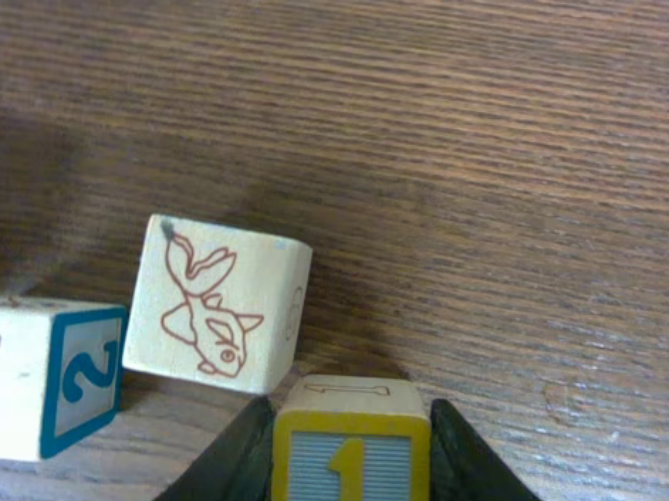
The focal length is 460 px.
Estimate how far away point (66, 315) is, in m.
0.093
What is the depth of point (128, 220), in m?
0.121
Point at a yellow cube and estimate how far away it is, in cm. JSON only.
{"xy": [354, 425], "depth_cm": 8.1}
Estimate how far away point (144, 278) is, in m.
0.089
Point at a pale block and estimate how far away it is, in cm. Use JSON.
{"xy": [220, 285], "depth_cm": 8.8}
